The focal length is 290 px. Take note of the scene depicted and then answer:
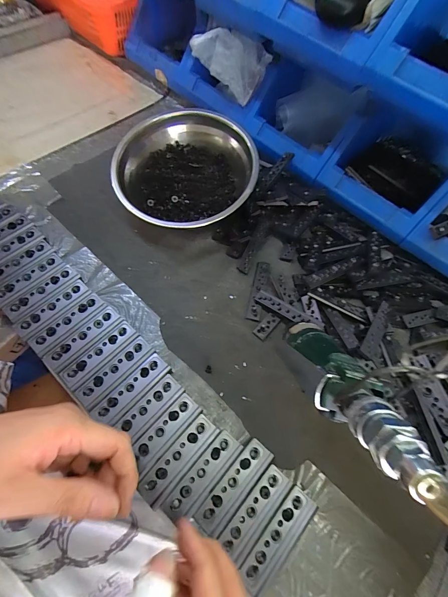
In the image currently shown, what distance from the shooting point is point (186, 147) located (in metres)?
0.446

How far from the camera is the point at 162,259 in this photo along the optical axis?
15.63 inches

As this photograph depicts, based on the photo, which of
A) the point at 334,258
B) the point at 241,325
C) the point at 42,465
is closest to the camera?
the point at 42,465

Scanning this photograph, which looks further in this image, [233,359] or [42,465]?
[233,359]

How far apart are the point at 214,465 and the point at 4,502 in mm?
168

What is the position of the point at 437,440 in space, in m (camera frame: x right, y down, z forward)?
(0.221, 0.148, 0.301)

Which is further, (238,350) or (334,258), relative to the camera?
(334,258)

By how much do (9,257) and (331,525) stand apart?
1.548 feet

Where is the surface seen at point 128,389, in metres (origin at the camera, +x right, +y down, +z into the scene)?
(-0.103, 0.098, 0.312)

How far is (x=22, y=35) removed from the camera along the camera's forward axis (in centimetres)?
57.2

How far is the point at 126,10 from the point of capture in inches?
20.17

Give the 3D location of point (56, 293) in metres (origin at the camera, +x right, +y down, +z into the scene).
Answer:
(-0.204, -0.006, 0.354)

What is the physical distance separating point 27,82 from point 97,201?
0.344 meters

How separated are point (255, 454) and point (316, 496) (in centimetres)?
7.0

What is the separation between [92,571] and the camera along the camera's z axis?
370mm

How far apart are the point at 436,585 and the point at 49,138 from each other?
74.2 centimetres

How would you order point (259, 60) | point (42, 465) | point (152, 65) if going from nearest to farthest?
point (42, 465) → point (259, 60) → point (152, 65)

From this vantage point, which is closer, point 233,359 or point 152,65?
point 233,359

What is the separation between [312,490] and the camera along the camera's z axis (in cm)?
28.7

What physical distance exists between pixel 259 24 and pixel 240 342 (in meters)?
0.407

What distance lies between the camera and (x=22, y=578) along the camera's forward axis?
1.097ft

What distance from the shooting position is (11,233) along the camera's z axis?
0.388 m

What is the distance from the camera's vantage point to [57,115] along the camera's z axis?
1.691 feet
